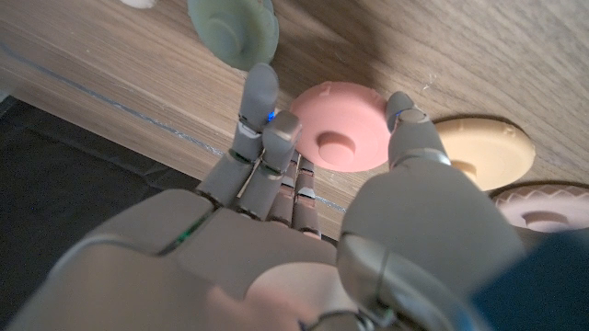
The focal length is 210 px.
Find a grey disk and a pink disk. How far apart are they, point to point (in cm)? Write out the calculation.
Grey disk: at (234, 28), depth: about 13.2 cm
Pink disk: at (339, 129), depth: about 13.0 cm
Offset across the image: about 9.0 cm
Depth offset = 13.2 - 13.0 = 0.2 cm
Distance = sqrt(offset across the image^2 + depth offset^2) = sqrt(9.0^2 + 0.2^2) = 9.0 cm
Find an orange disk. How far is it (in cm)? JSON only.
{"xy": [488, 152], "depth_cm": 15.7}
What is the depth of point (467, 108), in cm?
15.2
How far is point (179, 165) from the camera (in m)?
0.519
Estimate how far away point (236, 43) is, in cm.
13.7
